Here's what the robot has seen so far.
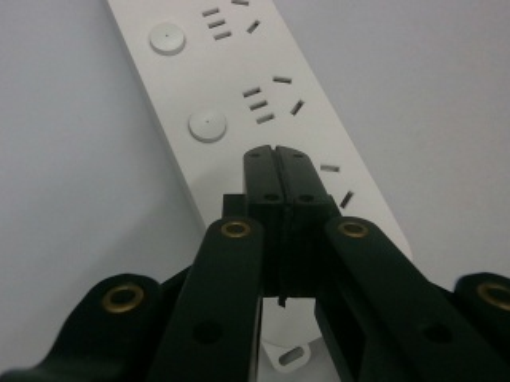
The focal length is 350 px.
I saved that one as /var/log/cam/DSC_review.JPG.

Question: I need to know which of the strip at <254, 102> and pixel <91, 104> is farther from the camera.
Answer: pixel <91, 104>

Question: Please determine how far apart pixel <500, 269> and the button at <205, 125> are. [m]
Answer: 0.151 meters

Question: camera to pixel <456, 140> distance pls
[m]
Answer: 0.181 meters

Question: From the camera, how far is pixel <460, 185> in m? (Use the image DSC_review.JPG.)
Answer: 0.174 meters

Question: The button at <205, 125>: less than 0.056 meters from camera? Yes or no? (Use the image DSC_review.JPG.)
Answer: no

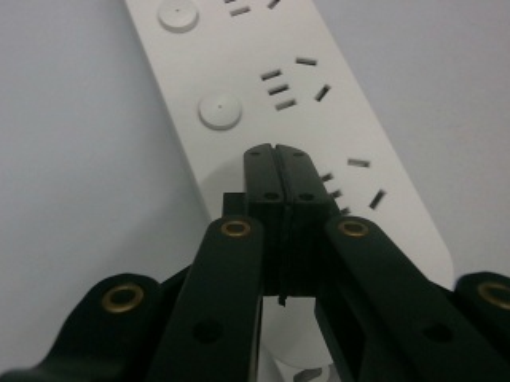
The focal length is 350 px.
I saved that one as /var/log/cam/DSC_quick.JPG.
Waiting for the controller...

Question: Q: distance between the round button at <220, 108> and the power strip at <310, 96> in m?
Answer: 0.032 meters

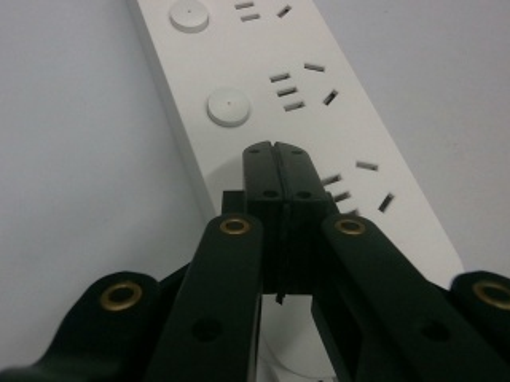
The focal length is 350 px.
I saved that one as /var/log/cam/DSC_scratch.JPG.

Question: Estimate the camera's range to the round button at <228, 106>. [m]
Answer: 0.116 meters

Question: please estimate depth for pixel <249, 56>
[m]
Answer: 0.127 meters

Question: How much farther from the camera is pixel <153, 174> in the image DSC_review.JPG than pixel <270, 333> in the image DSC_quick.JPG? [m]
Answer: 0.068 meters

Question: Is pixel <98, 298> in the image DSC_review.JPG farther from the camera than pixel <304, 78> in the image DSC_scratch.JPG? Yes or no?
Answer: no

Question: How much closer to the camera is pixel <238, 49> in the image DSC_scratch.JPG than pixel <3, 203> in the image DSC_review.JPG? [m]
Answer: 0.020 meters

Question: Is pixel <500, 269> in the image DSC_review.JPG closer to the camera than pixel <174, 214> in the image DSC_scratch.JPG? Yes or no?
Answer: no

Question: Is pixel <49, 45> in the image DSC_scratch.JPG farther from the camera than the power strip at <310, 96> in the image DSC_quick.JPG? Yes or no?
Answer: yes

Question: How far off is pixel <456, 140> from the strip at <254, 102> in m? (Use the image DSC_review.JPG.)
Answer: 0.113 meters

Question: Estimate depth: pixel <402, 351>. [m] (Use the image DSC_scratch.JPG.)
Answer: 0.048 meters

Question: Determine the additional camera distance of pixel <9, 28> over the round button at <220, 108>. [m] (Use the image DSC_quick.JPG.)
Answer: 0.040 meters

